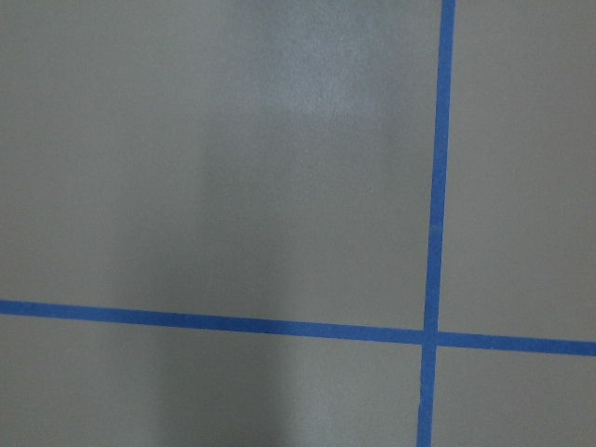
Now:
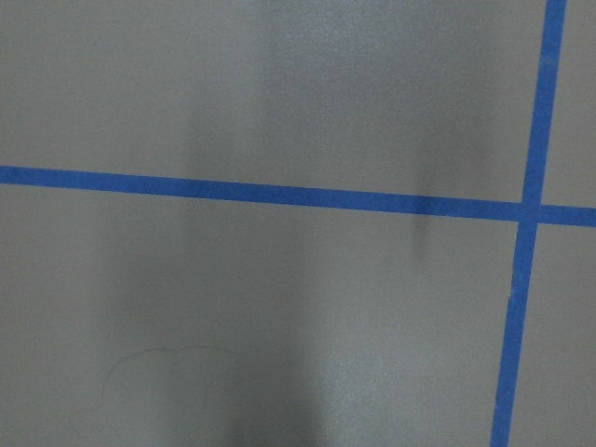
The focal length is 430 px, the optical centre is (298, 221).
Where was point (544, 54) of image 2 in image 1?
[432, 223]
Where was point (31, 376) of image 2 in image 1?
out of view
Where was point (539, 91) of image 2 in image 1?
[430, 249]
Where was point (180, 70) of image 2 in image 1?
[168, 230]
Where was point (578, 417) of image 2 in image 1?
out of view
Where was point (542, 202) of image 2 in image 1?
[438, 330]
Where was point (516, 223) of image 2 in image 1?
[420, 346]
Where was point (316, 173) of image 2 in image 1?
[269, 308]
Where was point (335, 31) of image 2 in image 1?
[283, 204]
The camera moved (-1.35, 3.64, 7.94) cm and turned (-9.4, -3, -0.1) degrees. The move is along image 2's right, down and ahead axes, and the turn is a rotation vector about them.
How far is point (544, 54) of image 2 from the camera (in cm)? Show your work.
Match in image 1: (432, 223)
Lens distortion: small
Without the rotation = (432, 223) rotated by (9.4, 3, 0.1) degrees = (459, 152)
Parallax in y = 152 - 54 = 98 px
Pixels from centre = 152 - 221 = -69 px
Depth = (focal length * move down - pixels from centre * move ahead) / parallax = (430 * 3.64 - (-69) * 7.94) / 98 = (1565.2 - (-547.86)) / 98 = 2113.06 / 98 = 21.6 cm
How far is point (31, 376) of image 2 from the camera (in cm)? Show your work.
Match in image 1: out of view, so can't triangulate
Estimated depth ~ 25.3 cm
